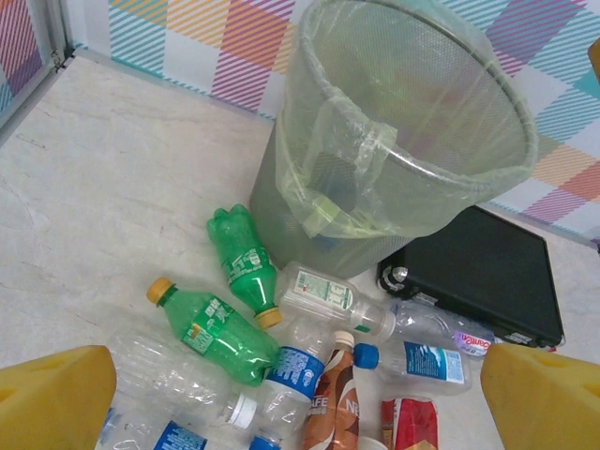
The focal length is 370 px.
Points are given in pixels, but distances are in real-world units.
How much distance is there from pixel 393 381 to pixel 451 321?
12.4cm

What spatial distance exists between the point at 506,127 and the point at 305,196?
0.782 feet

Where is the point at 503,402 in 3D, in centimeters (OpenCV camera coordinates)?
(4.9, 4.1, 8.5)

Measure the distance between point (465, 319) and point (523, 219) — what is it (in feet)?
1.35

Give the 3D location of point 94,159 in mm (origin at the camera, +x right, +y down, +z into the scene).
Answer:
(-277, -92, 506)

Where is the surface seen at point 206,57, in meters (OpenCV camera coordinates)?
(-0.145, -0.278, 0.604)

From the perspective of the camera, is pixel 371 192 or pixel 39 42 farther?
pixel 39 42

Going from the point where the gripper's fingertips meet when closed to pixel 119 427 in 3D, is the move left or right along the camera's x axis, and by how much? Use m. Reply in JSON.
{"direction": "left", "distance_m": 0.162}

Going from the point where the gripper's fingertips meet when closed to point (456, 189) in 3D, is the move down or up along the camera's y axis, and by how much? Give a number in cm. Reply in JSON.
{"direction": "up", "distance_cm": 6.4}

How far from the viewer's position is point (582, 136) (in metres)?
0.64

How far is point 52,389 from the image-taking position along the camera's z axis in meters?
0.07

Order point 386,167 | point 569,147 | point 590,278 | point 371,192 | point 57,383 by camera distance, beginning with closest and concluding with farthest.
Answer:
point 57,383 → point 386,167 → point 371,192 → point 569,147 → point 590,278

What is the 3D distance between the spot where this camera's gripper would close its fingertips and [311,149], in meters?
0.26

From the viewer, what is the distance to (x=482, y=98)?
1.423 feet

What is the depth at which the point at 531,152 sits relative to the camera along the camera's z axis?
351 mm

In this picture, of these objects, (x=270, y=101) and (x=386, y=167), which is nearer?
(x=386, y=167)

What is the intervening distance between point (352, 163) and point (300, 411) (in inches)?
10.47

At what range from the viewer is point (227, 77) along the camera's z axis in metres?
0.63

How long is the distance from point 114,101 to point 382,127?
0.46 metres

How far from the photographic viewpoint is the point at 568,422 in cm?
6.6

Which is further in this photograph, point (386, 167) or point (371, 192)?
point (371, 192)

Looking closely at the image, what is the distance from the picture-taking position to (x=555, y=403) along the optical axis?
6.9cm

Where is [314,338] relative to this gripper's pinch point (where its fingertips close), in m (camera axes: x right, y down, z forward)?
(0.023, 0.098, 0.341)

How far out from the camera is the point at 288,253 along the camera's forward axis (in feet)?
1.57

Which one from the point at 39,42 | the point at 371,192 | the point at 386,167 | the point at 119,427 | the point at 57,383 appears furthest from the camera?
the point at 39,42

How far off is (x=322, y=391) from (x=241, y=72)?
0.51 metres

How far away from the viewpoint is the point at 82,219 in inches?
18.10
